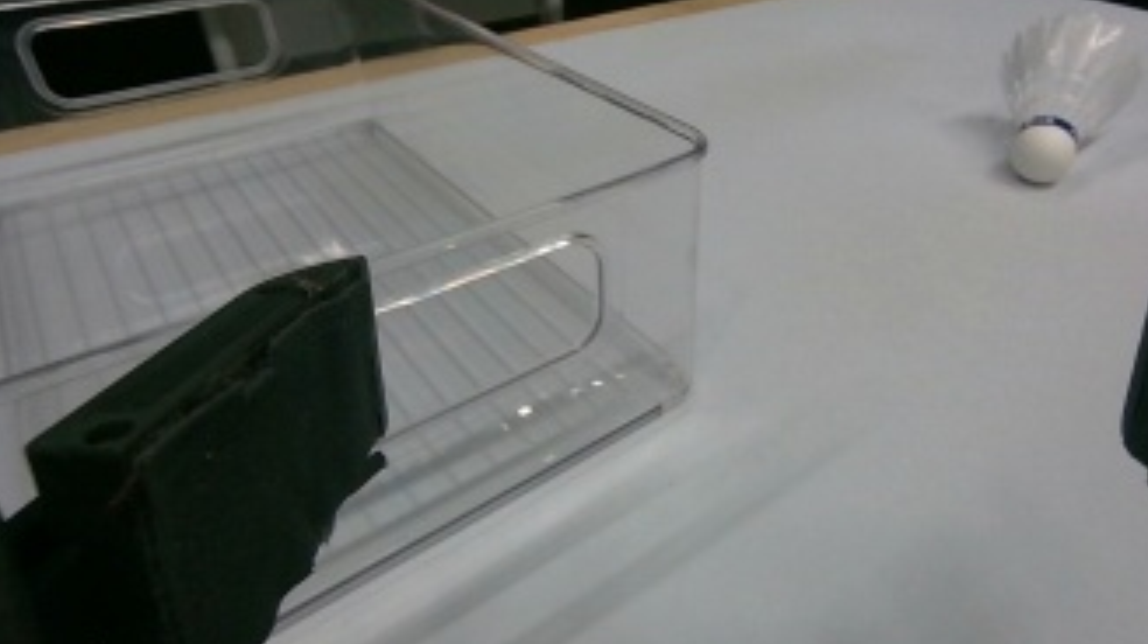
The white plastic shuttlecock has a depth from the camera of 340mm.
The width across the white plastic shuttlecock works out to 57mm.
